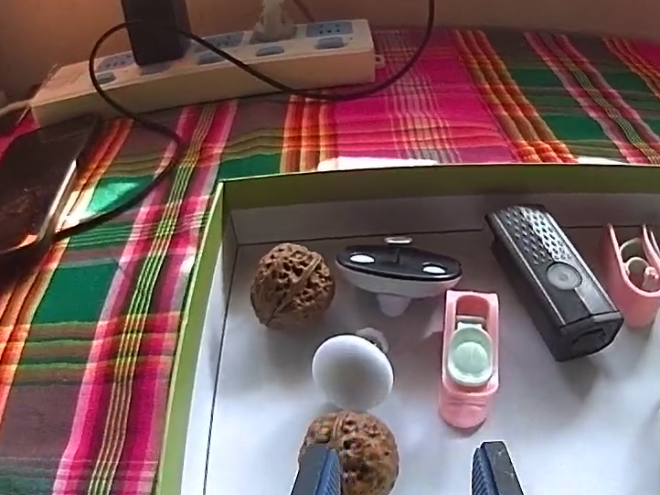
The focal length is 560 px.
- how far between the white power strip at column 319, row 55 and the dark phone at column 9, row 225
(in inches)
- 8.7 inches
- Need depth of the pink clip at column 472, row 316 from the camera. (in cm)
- 19.5 centimeters
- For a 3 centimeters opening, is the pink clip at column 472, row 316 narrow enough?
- Yes
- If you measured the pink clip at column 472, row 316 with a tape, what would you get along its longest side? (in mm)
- 47 millimeters
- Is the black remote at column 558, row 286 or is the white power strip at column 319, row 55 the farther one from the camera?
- The white power strip
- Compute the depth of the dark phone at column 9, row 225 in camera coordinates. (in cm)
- 24.0 centimeters
